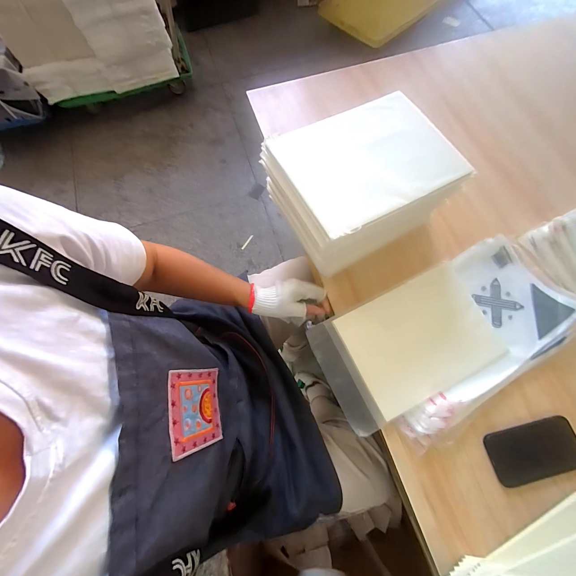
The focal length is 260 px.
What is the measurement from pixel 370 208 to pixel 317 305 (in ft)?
0.63

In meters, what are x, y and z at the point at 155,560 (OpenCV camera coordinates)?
(-0.100, 0.206, 0.197)

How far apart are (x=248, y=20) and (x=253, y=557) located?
2.87 m

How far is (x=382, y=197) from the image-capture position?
37.5 cm

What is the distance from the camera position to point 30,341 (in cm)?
16.8

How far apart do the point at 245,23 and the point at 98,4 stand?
39.83 inches

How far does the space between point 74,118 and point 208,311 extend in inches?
72.72

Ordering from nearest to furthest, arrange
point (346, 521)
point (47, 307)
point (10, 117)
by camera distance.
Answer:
point (47, 307) < point (346, 521) < point (10, 117)

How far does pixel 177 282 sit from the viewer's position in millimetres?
432

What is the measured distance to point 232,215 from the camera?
1529mm

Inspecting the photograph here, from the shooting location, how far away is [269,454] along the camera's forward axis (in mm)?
467

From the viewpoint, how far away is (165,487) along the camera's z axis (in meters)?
0.22

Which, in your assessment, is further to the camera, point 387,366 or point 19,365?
point 387,366

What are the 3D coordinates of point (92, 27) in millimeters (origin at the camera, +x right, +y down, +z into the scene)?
(-902, -1201, 1203)

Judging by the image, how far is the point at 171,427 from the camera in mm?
249

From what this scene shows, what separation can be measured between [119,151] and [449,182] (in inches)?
75.66

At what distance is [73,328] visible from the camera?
198 mm

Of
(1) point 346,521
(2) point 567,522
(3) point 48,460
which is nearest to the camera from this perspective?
(3) point 48,460

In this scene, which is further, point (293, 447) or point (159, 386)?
point (293, 447)

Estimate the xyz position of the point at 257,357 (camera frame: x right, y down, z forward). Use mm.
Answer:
(-63, 143, 536)

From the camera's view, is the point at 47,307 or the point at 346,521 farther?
the point at 346,521

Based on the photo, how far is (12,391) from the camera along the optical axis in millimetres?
147

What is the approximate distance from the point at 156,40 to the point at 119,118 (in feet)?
1.66
